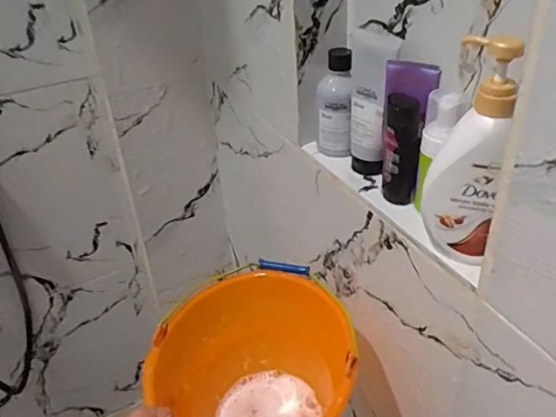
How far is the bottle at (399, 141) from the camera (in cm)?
57.0
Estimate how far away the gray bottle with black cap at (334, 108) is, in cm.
66.9
